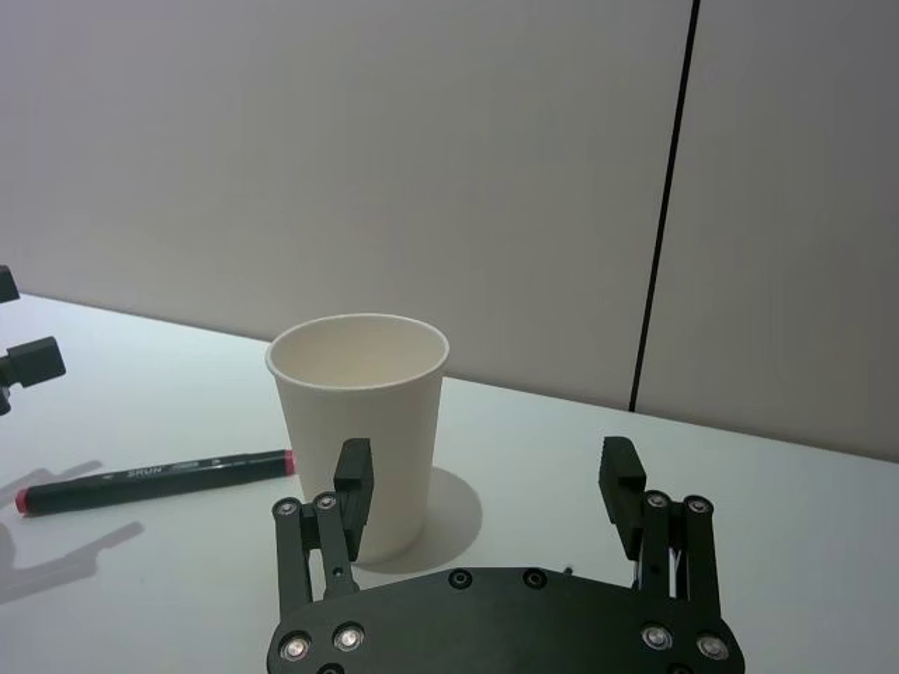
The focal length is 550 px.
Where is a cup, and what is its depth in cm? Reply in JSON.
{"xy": [360, 420], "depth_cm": 24.1}
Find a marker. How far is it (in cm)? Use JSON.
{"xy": [156, 476], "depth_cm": 32.9}
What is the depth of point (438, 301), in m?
0.464
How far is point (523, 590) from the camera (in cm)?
11.3
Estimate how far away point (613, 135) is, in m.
0.367
